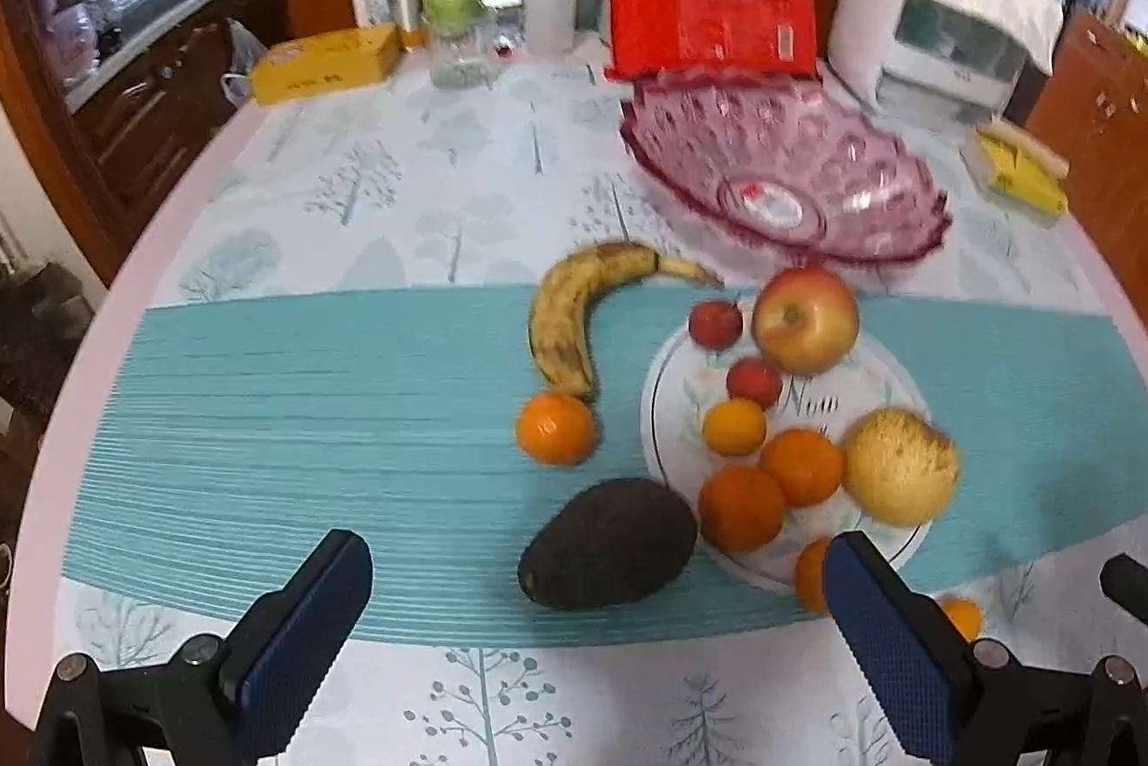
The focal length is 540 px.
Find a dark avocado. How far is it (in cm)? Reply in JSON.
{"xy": [607, 544], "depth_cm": 21.6}
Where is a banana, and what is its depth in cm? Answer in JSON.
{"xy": [572, 316], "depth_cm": 31.1}
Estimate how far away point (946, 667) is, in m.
0.060
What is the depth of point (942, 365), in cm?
34.3
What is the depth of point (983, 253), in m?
0.430
